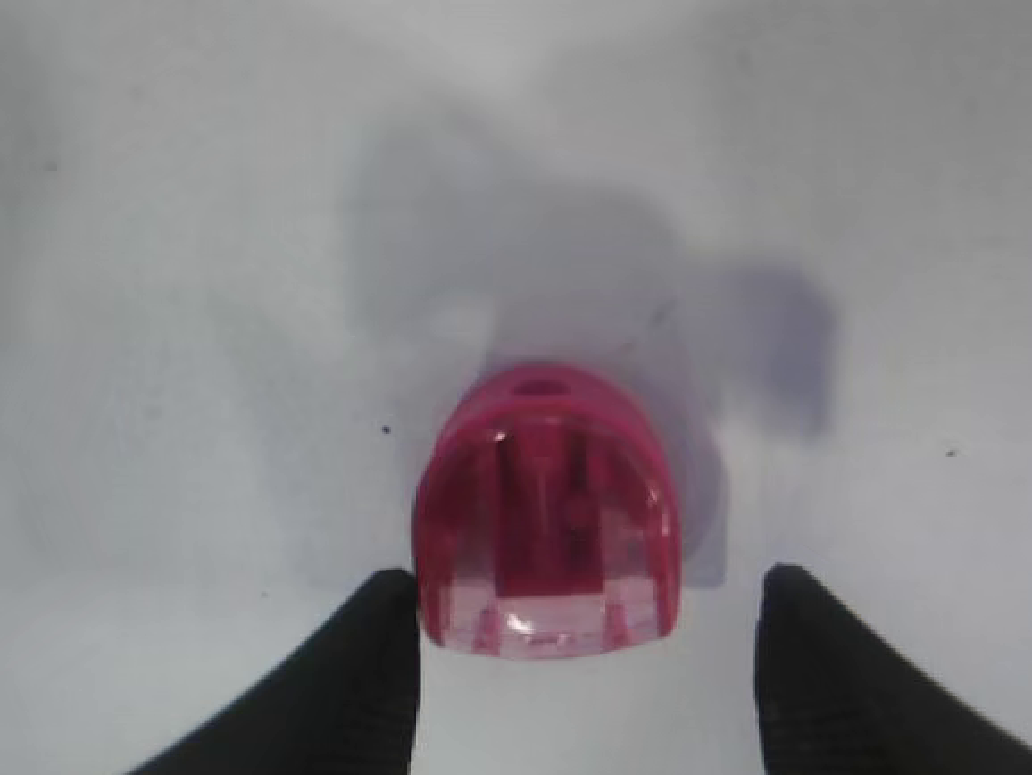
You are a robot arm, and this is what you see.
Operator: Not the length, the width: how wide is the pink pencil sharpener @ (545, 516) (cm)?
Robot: Maybe 3.4 cm.
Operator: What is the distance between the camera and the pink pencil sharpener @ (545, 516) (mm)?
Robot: About 115 mm from the camera.
